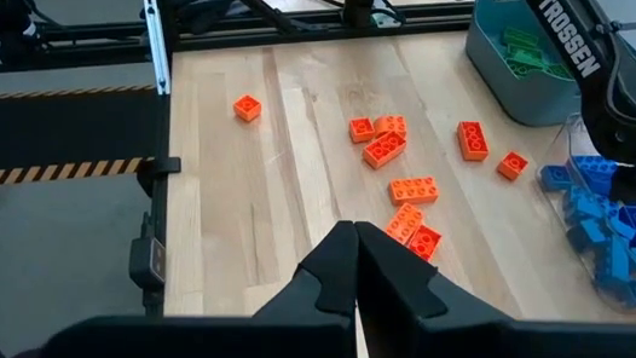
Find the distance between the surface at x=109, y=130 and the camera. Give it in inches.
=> The estimated depth of the surface at x=109, y=130 from the camera is 65.7 inches.
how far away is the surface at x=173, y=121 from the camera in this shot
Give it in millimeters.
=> The depth of the surface at x=173, y=121 is 618 millimeters.
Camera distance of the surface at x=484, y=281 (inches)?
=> Looking through the camera, the surface at x=484, y=281 is about 19.6 inches away.
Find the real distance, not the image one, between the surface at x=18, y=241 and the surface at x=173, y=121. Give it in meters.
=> The distance from the surface at x=18, y=241 to the surface at x=173, y=121 is 1.166 meters.
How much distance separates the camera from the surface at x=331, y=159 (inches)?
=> The distance from the camera to the surface at x=331, y=159 is 23.3 inches.
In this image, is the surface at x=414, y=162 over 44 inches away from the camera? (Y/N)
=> N.
